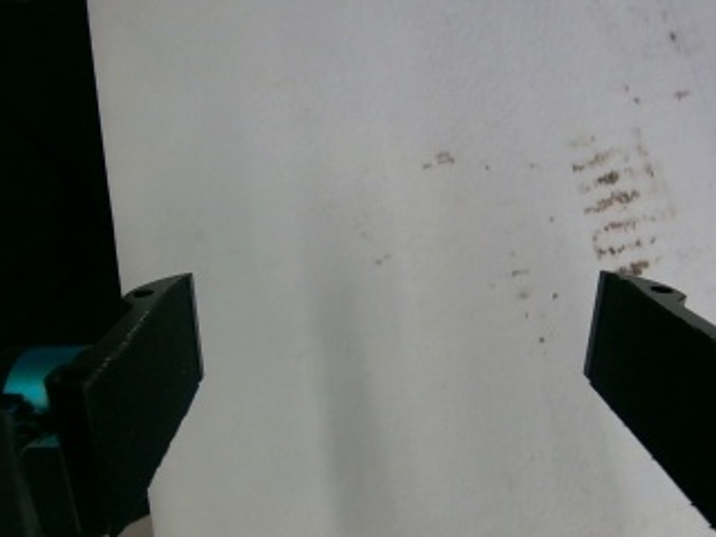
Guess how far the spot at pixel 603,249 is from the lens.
~24 cm
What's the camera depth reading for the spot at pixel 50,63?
~34 cm
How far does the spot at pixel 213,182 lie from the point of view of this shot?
~23 cm
